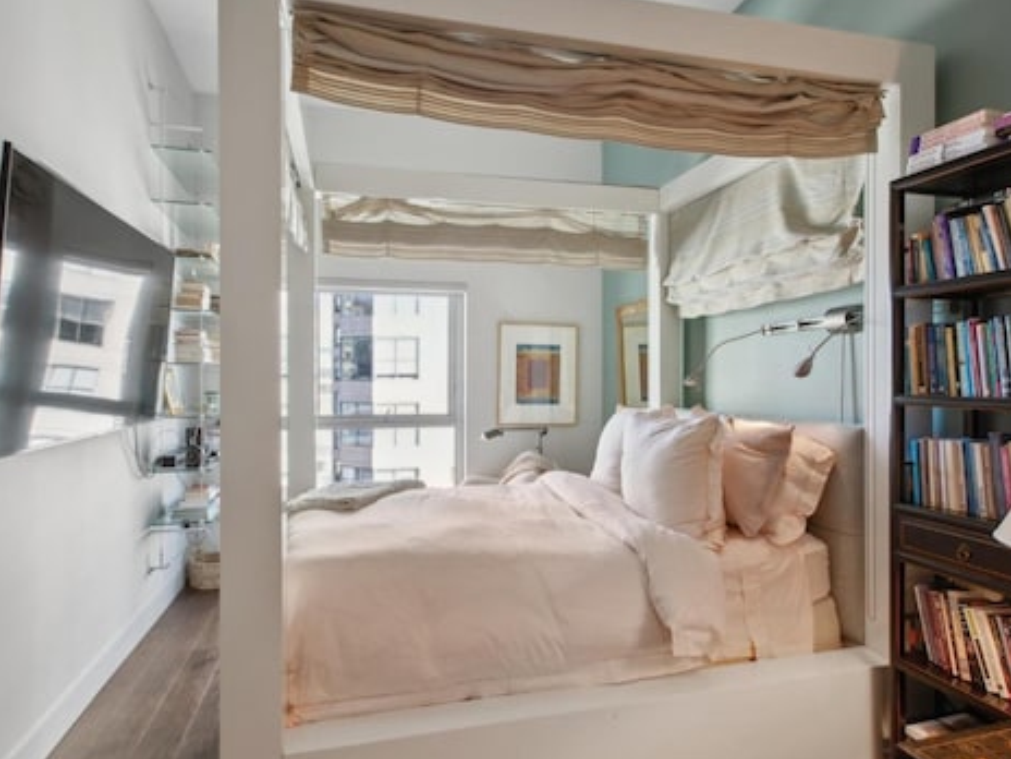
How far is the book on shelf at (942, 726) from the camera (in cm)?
189.0
